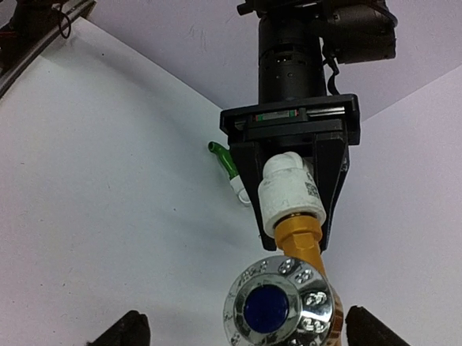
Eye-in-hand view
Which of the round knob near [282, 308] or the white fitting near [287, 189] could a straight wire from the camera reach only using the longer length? The white fitting.
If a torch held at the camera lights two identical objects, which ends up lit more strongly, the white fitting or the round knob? The round knob.
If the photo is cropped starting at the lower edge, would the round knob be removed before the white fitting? Yes.
